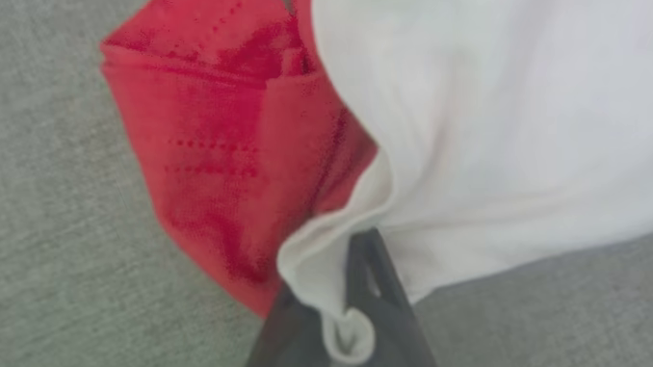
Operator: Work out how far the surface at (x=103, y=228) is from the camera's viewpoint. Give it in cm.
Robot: 11.1 cm
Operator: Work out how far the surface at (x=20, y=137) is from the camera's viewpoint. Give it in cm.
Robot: 11.3 cm
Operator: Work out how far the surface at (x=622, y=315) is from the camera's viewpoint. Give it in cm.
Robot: 11.3 cm
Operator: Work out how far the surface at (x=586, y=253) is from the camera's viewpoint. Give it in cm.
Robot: 11.4 cm
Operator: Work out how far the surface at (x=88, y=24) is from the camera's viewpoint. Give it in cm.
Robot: 11.6 cm
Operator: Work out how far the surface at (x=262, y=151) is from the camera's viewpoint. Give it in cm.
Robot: 10.4 cm
